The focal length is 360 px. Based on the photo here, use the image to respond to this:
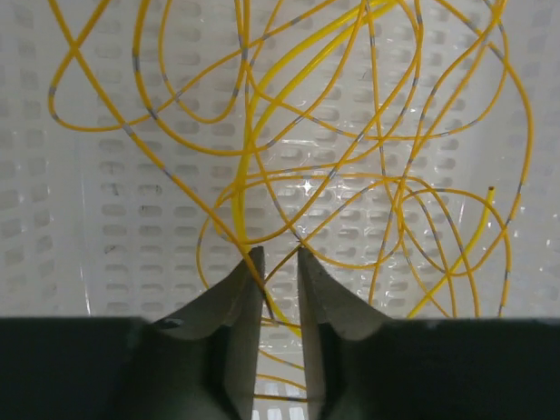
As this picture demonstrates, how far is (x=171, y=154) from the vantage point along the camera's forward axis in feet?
0.510

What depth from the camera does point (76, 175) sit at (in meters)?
0.149

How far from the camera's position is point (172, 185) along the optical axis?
0.158 m

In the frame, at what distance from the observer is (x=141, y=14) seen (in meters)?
0.141

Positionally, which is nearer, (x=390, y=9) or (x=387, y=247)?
(x=390, y=9)

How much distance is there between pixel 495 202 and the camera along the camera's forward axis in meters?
0.176

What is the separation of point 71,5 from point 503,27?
0.182 meters

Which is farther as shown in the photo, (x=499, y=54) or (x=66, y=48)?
(x=499, y=54)

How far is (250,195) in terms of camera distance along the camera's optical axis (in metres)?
0.165

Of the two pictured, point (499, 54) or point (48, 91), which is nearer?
point (48, 91)

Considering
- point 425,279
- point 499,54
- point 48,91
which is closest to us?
point 48,91

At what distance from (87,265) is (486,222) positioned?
0.194 m

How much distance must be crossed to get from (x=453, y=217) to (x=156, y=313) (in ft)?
0.514

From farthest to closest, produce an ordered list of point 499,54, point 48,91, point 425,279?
point 425,279 → point 499,54 → point 48,91

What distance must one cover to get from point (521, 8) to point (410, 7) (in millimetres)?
50

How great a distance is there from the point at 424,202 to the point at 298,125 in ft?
0.247

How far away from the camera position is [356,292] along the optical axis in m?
0.185

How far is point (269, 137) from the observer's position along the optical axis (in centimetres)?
16.0

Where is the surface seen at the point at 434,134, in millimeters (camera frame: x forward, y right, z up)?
(171, 73, 36)

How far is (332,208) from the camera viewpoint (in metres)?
0.172

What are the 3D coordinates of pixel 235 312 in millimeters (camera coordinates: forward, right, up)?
(81, -11, -23)

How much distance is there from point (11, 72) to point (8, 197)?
4.2cm

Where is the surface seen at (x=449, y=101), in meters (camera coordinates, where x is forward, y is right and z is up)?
(0.166, 0.079, 0.051)
